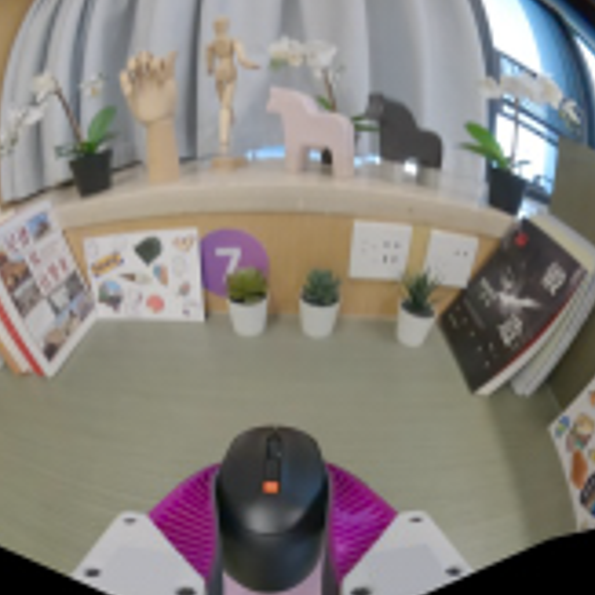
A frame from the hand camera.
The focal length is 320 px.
Prompt: Give the 3D distance separating the spot at pixel [85, 213] and the spot at pixel [290, 297]. (in millimeters) A rough figure will do. Just the number.
Response: 368

Prompt: Which has the lower depth value, the spot at pixel [454, 381] or the spot at pixel [246, 257]?
Response: spot at pixel [454, 381]

Prompt: The spot at pixel [85, 213] vs the spot at pixel [319, 425], which is nearer the lens?
Response: spot at pixel [319, 425]

Prompt: Camera distance of the spot at pixel [290, 297] in millimeters? A rough figure will do. Just the number.
Response: 512

Prompt: The spot at pixel [133, 421] is how far from the spot at pixel [319, 425] in millimeters? A rough figure will do. Just the number.
Response: 225

